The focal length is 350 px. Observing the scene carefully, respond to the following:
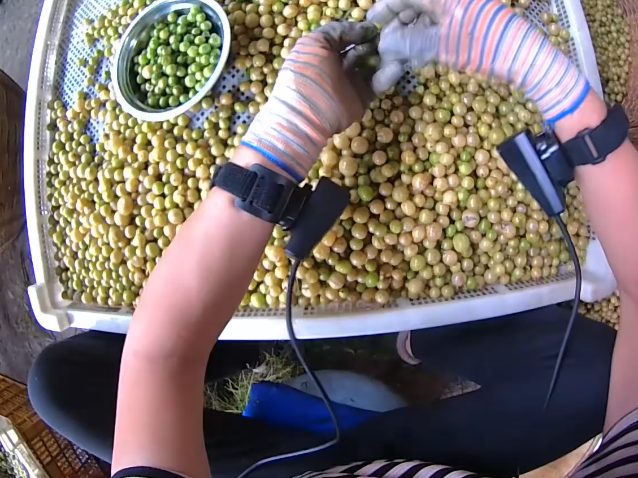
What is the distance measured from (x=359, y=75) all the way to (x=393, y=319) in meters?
0.248

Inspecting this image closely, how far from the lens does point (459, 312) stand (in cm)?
35.7

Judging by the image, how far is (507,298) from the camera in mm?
359

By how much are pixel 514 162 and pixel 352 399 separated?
46.1 cm

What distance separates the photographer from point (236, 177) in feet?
0.810

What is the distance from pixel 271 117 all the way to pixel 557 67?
0.691 feet

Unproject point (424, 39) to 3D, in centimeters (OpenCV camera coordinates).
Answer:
(7.3, -14.0, 20.8)

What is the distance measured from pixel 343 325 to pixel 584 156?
0.282 m

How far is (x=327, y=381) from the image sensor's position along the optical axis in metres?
0.545

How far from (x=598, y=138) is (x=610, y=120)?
1.8cm

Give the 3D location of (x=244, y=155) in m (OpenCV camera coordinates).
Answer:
(-0.057, -0.061, 0.251)

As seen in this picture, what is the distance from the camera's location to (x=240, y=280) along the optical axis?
0.864 ft

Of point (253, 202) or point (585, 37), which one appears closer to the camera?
point (253, 202)

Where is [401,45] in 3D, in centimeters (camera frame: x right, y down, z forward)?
(5.9, -14.2, 22.3)

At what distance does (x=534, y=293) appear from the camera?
1.175 ft

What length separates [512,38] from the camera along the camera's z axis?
6.64 inches

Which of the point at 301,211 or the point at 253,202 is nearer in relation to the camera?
the point at 253,202

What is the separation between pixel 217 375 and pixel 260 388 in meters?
0.219

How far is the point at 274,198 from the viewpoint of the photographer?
0.818 feet

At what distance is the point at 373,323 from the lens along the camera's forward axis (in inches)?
14.19
